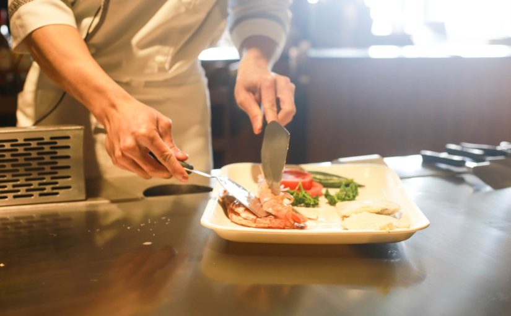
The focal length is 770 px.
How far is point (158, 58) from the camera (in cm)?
145.1
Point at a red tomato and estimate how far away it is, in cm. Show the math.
Location: (296, 178)
Opposite edges: (282, 176), (311, 181)
Size in pixels = sqrt((311 - 282)**2 + (181 - 176)**2) = 29 px
Physical size ~ 5.1 cm
Distance = focal length * physical size / size in pixels = 770 * 5.1 / 29 = 135.4 cm
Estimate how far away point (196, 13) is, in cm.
143.6
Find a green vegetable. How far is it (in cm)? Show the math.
Location: (329, 179)
Opposite edges: (308, 171), (363, 186)
Size in pixels = sqrt((363 - 308)**2 + (186 - 171)**2) = 57 px
Physical size ~ 10.0 cm
Distance = focal length * physical size / size in pixels = 770 * 10.0 / 57 = 135.1 cm
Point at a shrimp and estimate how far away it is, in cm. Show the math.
Location: (269, 206)
Opposite edges: (222, 204), (306, 218)
Size in pixels = sqrt((306 - 222)**2 + (218 - 204)**2) = 85 px
Physical size ~ 12.0 cm
Distance = focal length * physical size / size in pixels = 770 * 12.0 / 85 = 108.7 cm
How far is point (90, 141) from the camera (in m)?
1.50
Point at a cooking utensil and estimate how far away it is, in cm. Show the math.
Location: (230, 189)
Opposite edges: (149, 152), (268, 214)
Size in pixels = sqrt((268 - 149)**2 + (214 - 152)**2) = 134 px
Physical size ~ 19.8 cm
Distance = focal length * physical size / size in pixels = 770 * 19.8 / 134 = 113.8 cm
